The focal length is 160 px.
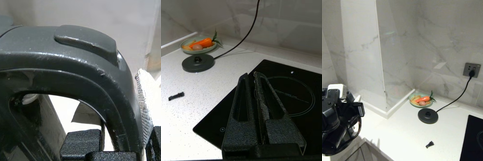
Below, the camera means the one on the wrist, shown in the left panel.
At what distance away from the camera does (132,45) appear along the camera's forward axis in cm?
31.9

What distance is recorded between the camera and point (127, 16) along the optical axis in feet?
0.96

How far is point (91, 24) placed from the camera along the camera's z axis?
366 millimetres

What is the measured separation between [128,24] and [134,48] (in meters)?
0.05

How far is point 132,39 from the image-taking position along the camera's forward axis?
1.021ft

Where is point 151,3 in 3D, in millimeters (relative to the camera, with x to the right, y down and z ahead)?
(119, -130, 252)

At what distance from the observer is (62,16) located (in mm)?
414

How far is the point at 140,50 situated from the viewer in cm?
31.4

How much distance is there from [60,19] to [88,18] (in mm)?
98

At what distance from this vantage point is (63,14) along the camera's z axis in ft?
1.35

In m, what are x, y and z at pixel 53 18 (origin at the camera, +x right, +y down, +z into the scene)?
(-0.070, -0.165, 0.445)

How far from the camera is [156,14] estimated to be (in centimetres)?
25.5

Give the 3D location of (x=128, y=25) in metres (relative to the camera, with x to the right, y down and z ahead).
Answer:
(0.094, -0.109, 0.301)

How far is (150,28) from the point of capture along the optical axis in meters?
0.28

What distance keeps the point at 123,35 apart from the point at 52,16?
8.49 inches
